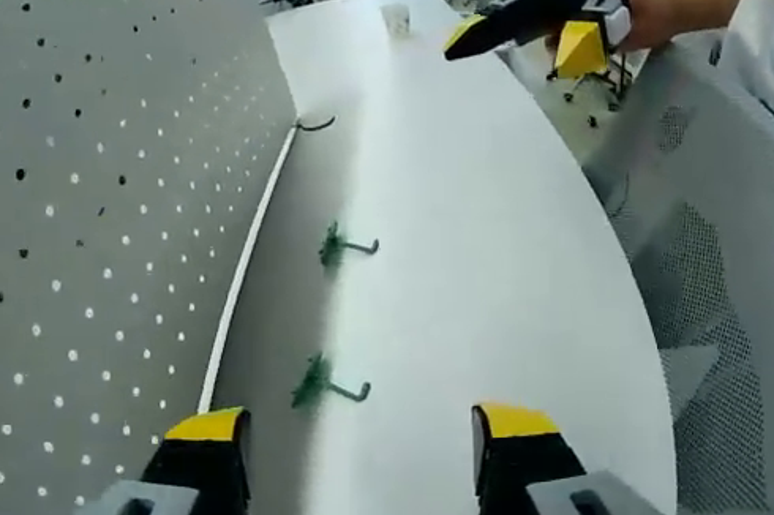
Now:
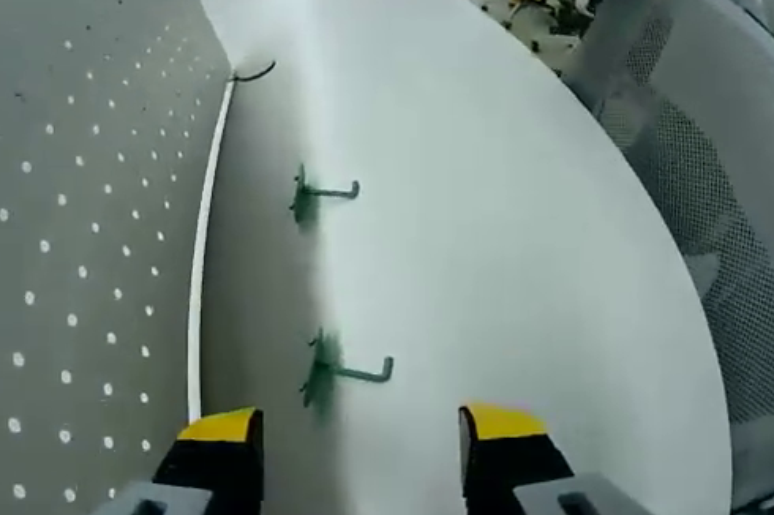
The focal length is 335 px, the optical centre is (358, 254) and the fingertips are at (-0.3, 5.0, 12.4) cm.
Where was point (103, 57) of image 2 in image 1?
[168, 88]
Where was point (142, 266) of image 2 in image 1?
[182, 299]
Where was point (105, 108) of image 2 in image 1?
[162, 135]
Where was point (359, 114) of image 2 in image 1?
[395, 180]
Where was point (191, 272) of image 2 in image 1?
[224, 307]
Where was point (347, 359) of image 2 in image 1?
[335, 377]
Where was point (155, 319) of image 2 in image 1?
[185, 345]
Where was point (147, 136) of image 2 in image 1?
[199, 169]
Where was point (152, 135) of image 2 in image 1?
[203, 168]
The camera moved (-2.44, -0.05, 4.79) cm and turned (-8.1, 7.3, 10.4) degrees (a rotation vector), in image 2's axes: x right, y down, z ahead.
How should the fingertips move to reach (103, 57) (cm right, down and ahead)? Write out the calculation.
Match in image 1: (168, 88)
Lens distortion: too large to triangulate
Depth: about 13.4 cm
Right of the camera: about -15.8 cm
Down from the camera: about -12.2 cm
Offset = (right, down, depth) - fingertips = (-15.8, -12.2, 13.4) - (-0.3, 5.0, 12.4) = (-15.5, -17.2, 1.0) cm
Between the fingers? no
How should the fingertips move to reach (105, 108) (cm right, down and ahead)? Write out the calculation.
Match in image 1: (162, 135)
Lens distortion: too large to triangulate
Depth: about 14.1 cm
Right of the camera: about -14.9 cm
Down from the camera: about -8.6 cm
Offset = (right, down, depth) - fingertips = (-14.9, -8.6, 14.1) - (-0.3, 5.0, 12.4) = (-14.6, -13.6, 1.7) cm
Between the fingers? no
